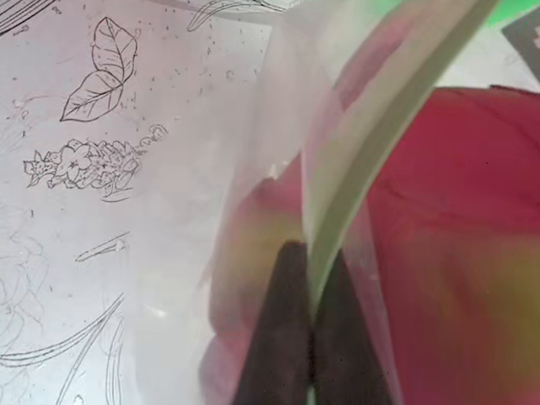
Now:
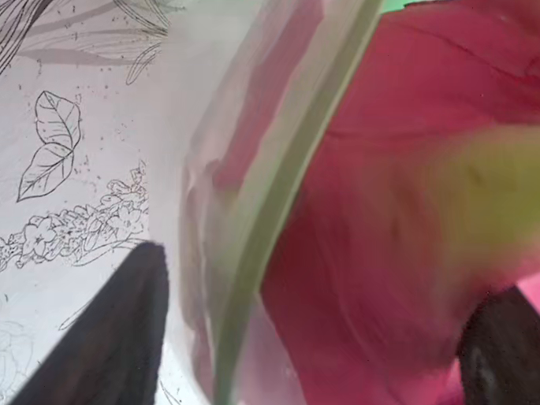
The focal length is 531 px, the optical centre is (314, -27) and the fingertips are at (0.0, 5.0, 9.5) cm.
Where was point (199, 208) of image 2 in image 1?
[238, 190]
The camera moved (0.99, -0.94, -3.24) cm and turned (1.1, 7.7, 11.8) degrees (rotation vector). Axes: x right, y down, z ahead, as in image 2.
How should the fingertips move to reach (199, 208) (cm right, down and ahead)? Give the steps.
In image 1: (238, 190)
Lens distortion: small, but non-square pixels can throw off triangulation
Estimated depth: about 10.7 cm
Right of the camera: about -2.3 cm
Down from the camera: about 4.4 cm
From the fingertips = (right, down, depth) - fingertips = (-2.3, 4.4, 10.7) - (0.0, 5.0, 9.5) = (-2.3, -0.6, 1.2) cm
Between the fingers? maybe
